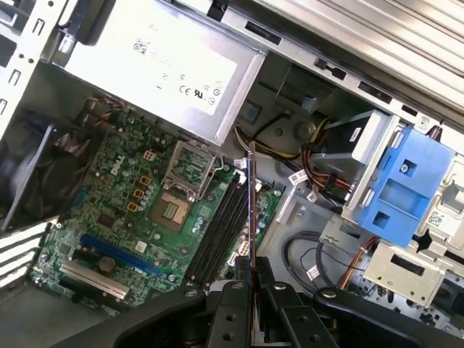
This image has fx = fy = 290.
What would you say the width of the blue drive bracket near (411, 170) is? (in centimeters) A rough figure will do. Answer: 4 centimeters
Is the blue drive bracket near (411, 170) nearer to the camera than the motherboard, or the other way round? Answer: the blue drive bracket
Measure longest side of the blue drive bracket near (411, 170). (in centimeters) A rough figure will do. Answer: 8 centimeters
